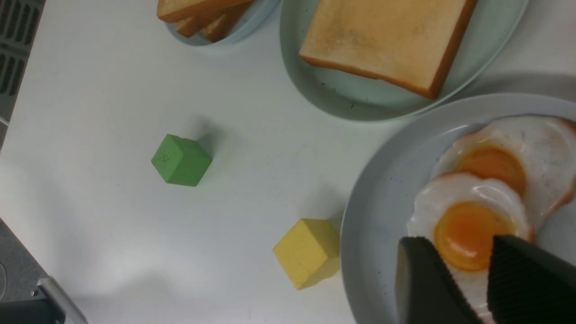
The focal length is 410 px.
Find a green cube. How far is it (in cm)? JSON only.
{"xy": [181, 160], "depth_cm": 37.0}
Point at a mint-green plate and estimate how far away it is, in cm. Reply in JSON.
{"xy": [353, 97], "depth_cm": 31.1}
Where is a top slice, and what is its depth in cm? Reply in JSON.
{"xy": [384, 39], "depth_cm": 28.2}
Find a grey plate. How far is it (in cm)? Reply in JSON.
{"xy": [393, 179], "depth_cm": 28.0}
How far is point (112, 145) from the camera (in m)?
0.503
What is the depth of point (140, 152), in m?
0.467
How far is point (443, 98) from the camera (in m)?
0.251
